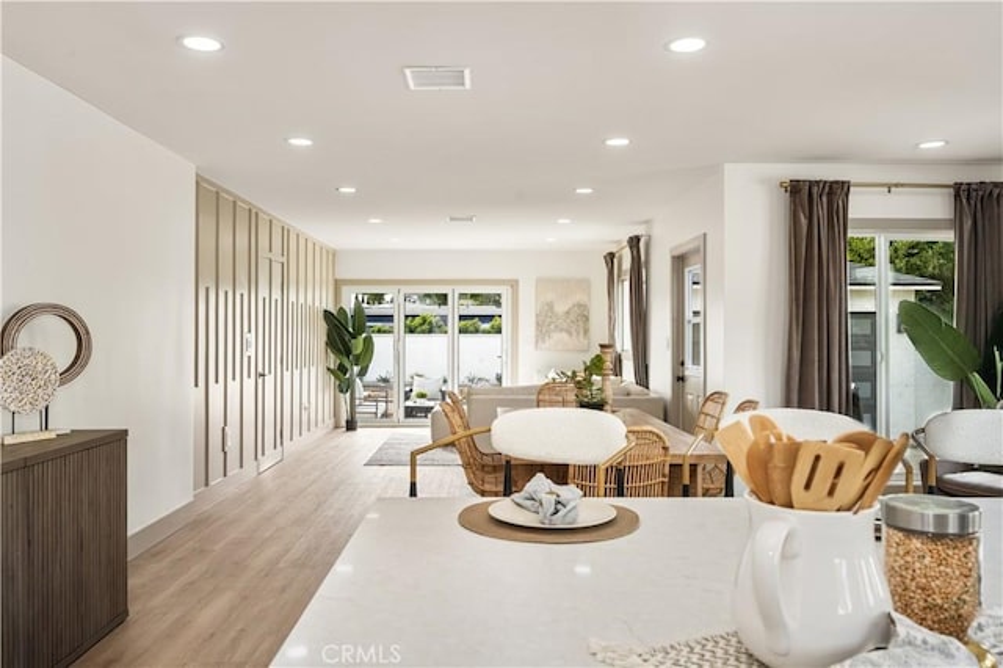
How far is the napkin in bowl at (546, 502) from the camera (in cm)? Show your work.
Endpoints: (512, 494), (576, 520)
Physical size ≈ 13.2 cm
Size in the image = √((576 − 512)² + (520 − 494)²) = 69 px
Focal length ≈ 770 px
Distance from the camera = focal length × physical size / size in the image = 770 × 13.2 / 69 = 147.3 cm
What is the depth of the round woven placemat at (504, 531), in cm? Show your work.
Endpoints: (456, 520), (638, 528)
Physical size ≈ 33.5 cm
Size in the image = √((638 − 456)² + (528 − 520)²) = 182 px
Distance from the camera = focal length × physical size / size in the image = 770 × 33.5 / 182 = 141.7 cm
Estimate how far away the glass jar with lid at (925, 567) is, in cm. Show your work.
Endpoints: (930, 494), (931, 630)
Physical size ≈ 14.5 cm
Size in the image = √((931 − 930)² + (630 − 494)²) = 136 px
Distance from the camera = focal length × physical size / size in the image = 770 × 14.5 / 136 = 82.1 cm
